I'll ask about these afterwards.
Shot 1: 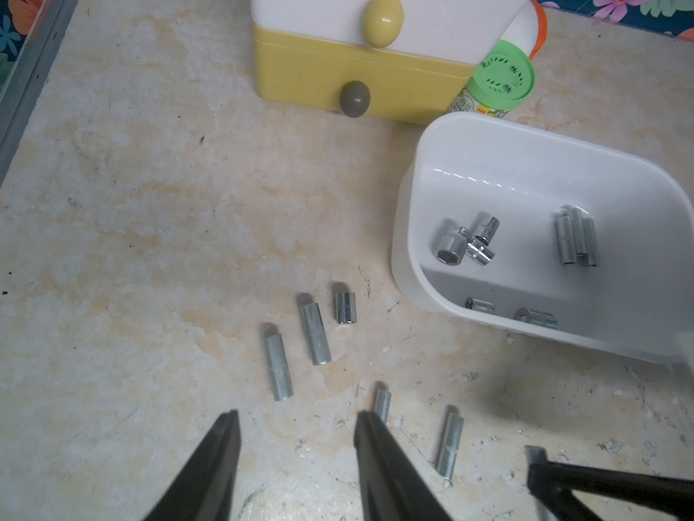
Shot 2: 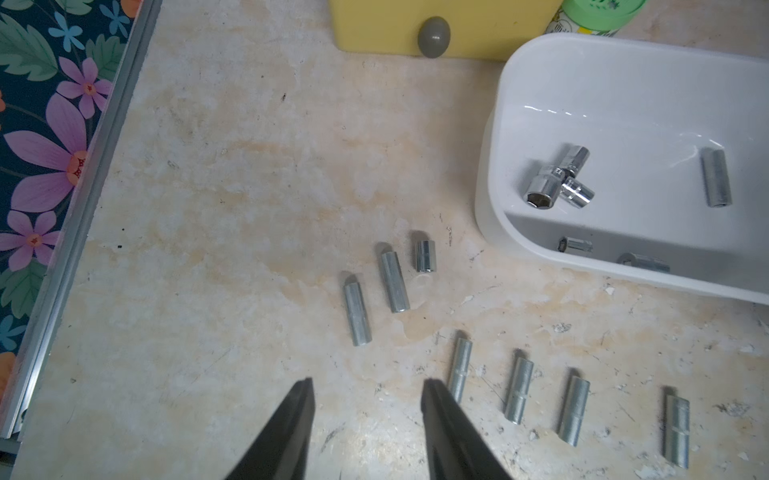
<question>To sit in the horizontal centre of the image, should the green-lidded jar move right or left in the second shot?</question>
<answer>left</answer>
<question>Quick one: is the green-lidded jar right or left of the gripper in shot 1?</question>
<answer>right</answer>
